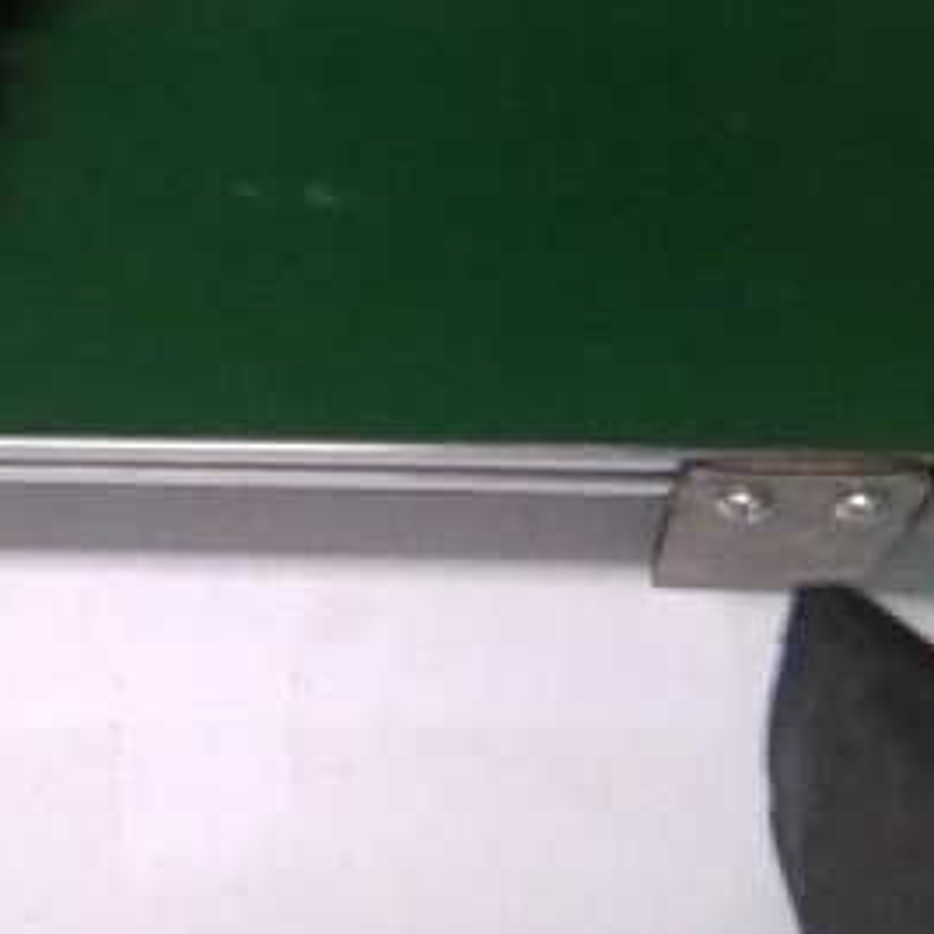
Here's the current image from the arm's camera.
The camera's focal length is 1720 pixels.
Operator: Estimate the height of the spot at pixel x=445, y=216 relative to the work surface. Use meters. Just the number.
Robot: 0.000
